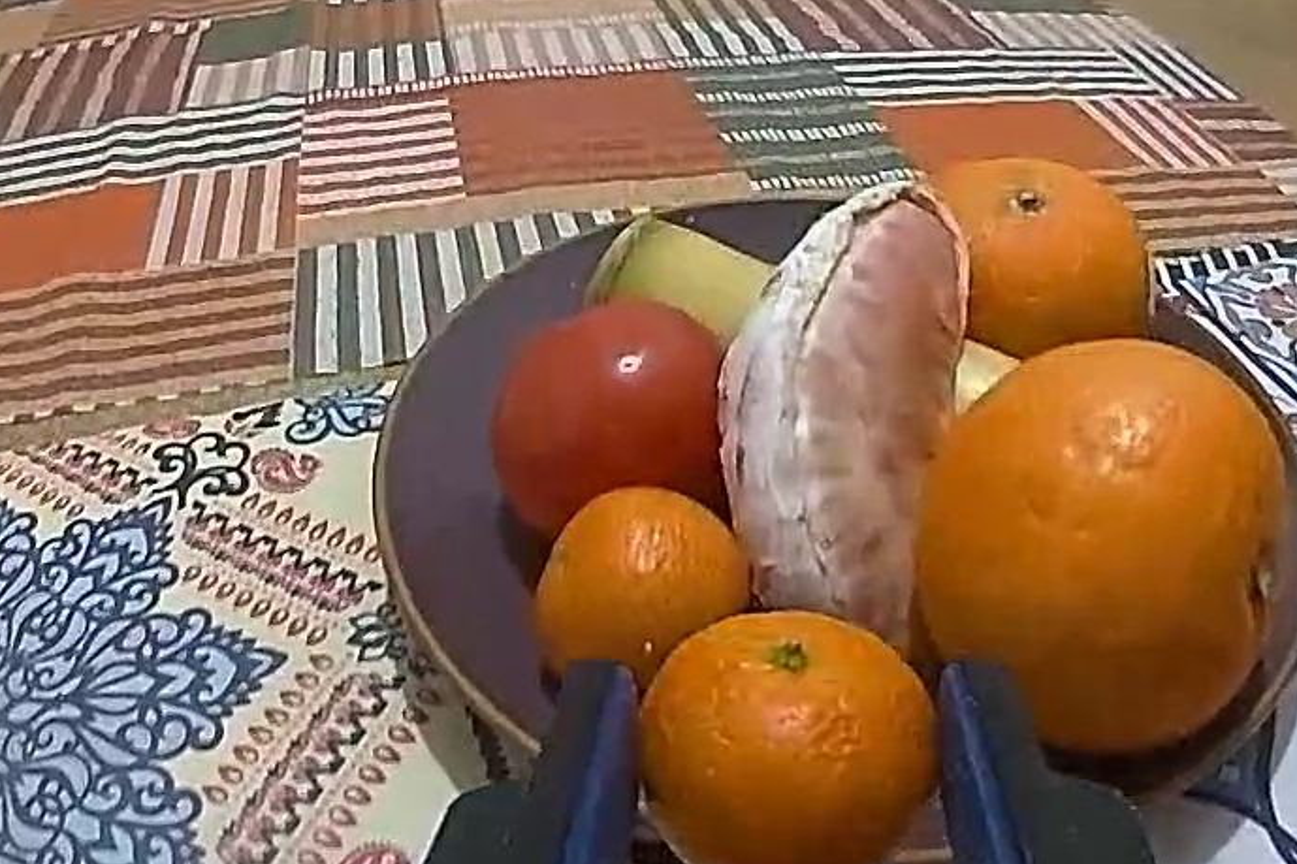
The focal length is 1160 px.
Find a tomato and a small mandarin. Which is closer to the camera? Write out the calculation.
Tomato: at (610, 413), depth: about 20.1 cm
Small mandarin: at (789, 752), depth: about 11.4 cm
Compare the depths: 11.4 < 20.1
Closer: small mandarin
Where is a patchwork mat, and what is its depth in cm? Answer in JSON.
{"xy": [492, 127], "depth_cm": 77.9}
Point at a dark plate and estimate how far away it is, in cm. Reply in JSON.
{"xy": [435, 503], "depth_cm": 21.6}
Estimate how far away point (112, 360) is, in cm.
54.8
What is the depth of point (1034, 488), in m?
0.16
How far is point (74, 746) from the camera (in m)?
0.18
